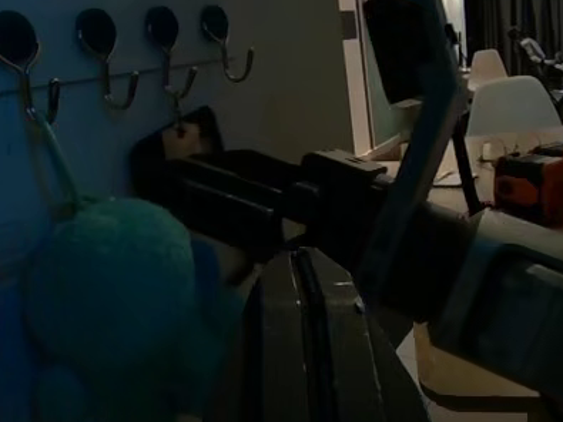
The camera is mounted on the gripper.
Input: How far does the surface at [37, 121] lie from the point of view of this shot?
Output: Looks like 21.7 cm.
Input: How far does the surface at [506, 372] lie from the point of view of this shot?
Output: Looks like 21.3 cm.
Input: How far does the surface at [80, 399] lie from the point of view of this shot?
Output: Looks like 19.9 cm.
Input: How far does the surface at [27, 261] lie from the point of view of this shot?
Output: Looks like 20.5 cm.
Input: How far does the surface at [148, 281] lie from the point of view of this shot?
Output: Looks like 19.3 cm.
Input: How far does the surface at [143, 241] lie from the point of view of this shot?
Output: Looks like 19.5 cm.
